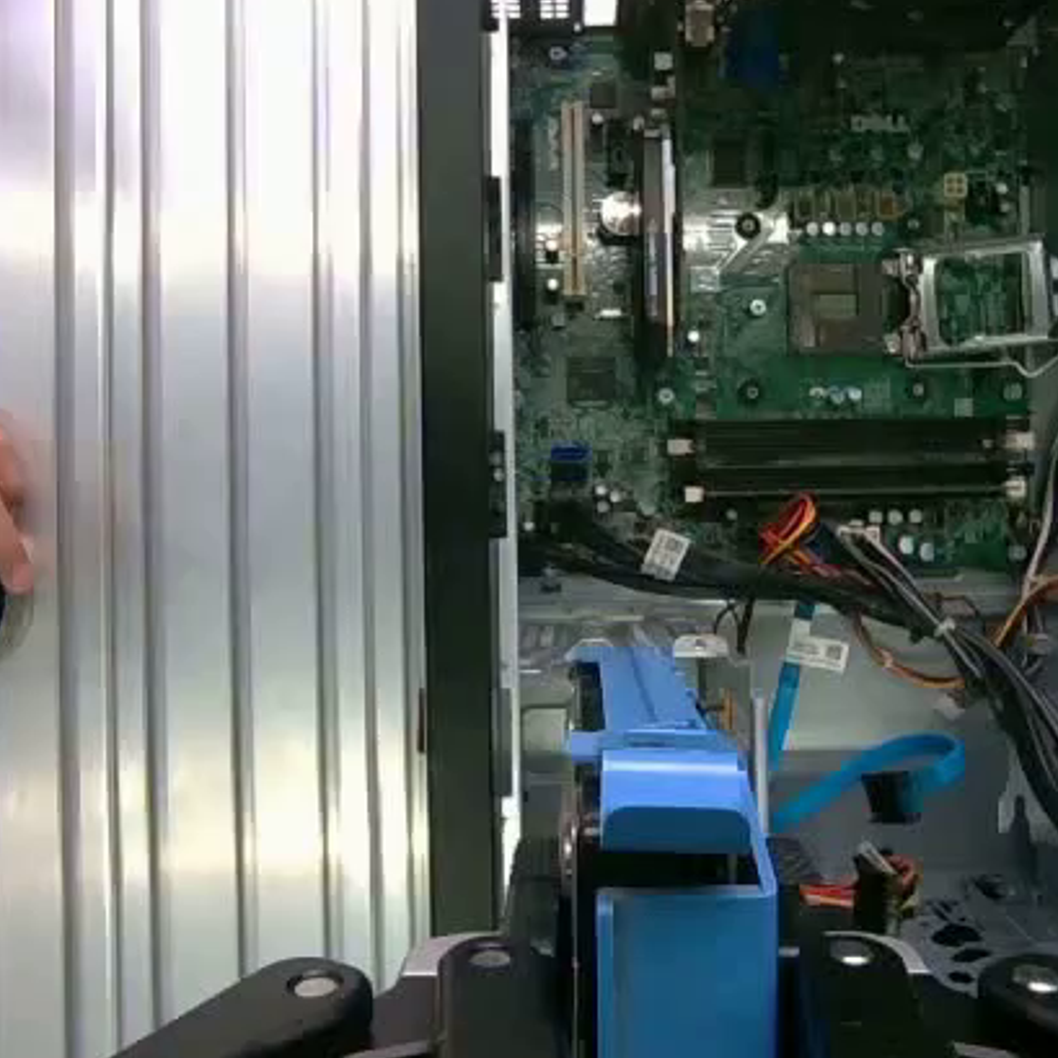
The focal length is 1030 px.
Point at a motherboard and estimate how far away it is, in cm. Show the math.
Position in the image: (785, 275)
Edge pixels: (746, 538), (795, 68)
Apparent size = √((795 − 746)² + (538 − 68)²) = 473 px
Actual size ≈ 21.4 cm
Depth = focal length × actual size ÷ apparent size = 1030 × 21.4 ÷ 473 = 46.6 cm
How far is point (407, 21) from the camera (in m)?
0.481
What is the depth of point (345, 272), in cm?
47.6
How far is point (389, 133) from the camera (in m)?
0.479
